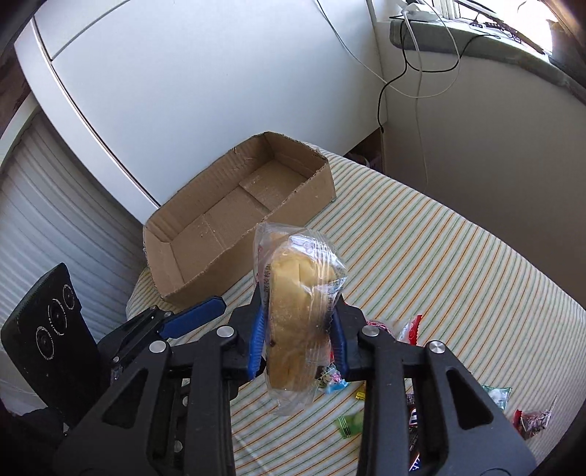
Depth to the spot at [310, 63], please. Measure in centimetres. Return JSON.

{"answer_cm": 34.8}

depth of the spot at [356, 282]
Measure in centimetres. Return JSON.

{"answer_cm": 22.6}

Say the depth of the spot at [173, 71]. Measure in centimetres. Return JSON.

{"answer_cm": 22.6}

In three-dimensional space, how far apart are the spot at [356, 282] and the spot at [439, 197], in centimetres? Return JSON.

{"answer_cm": 51.5}

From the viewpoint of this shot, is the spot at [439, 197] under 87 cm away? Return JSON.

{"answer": true}

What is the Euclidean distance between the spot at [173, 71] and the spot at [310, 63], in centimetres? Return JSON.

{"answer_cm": 25.6}

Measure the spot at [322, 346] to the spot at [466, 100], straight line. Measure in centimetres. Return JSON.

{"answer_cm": 54.0}

